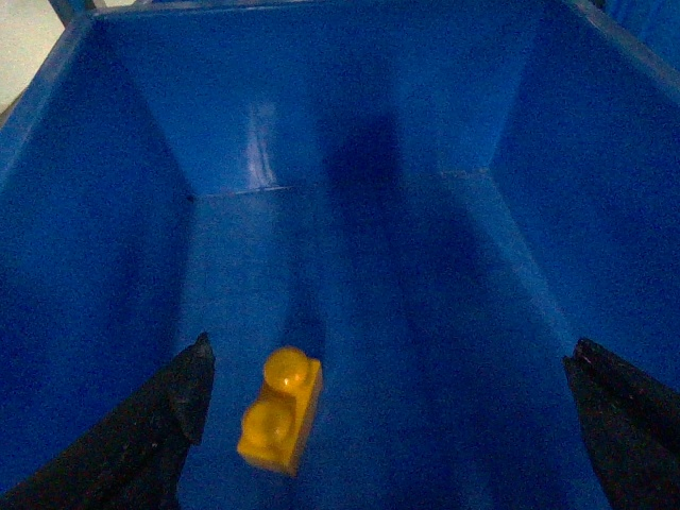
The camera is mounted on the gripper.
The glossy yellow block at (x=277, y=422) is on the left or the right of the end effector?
Left.
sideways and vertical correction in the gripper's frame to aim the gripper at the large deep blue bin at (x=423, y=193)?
Right: 6.5 centimetres and down: 8.5 centimetres.
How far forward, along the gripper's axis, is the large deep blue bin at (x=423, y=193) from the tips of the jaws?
32.7 centimetres.
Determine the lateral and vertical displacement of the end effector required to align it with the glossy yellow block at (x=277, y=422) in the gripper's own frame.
Left: 4.8 centimetres and down: 12.5 centimetres.
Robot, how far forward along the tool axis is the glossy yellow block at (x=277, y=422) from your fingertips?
8.6 centimetres.
